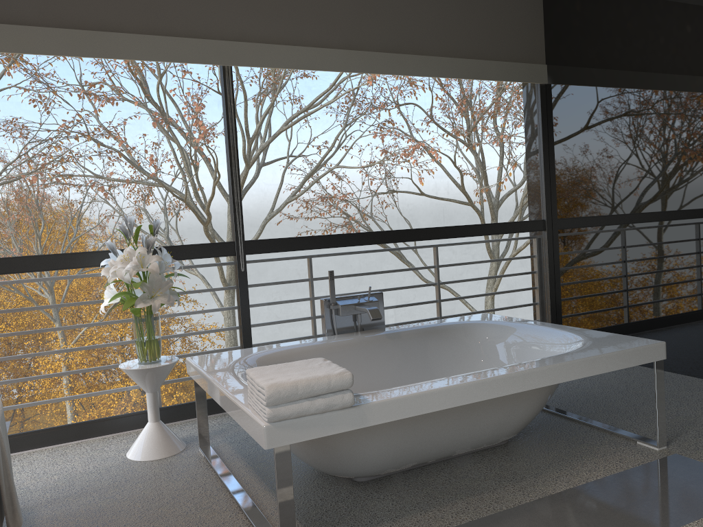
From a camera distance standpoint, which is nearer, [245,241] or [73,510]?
[73,510]

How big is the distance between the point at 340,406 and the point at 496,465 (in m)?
1.08

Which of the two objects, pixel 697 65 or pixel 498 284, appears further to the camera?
pixel 498 284

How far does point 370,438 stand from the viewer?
2.46m

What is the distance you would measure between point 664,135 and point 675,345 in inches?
55.4

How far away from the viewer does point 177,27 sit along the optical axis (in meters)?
3.67

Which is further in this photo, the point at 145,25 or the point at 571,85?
the point at 571,85

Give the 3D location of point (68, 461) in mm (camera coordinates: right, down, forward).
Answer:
(-1481, 1068, 3184)

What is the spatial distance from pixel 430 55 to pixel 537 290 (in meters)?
5.22

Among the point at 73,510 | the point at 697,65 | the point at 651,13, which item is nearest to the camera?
the point at 73,510

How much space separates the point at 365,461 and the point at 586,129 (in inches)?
128

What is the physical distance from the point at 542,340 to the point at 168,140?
13885 mm

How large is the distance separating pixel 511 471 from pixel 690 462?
0.78 m

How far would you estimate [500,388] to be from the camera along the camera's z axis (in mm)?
2415

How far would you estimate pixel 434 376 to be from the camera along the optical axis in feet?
11.6

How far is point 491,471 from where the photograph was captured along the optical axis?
272cm

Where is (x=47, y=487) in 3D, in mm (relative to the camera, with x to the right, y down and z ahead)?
(-1427, 1081, 2859)

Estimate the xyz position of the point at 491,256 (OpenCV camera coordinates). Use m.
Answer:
(4.44, -0.01, 19.36)

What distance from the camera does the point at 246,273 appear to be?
12.8 feet

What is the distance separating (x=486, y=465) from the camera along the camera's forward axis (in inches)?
110

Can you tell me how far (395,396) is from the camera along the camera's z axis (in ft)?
7.29

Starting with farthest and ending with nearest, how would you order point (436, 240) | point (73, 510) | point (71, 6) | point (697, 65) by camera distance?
point (436, 240) → point (697, 65) → point (71, 6) → point (73, 510)

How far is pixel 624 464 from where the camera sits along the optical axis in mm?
2708
